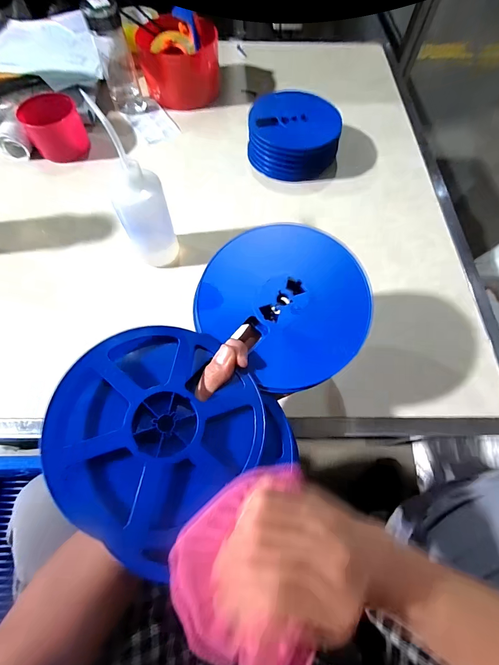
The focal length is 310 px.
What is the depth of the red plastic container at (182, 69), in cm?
69.1
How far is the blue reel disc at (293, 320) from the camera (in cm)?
31.3
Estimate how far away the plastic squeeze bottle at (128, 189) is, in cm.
43.6
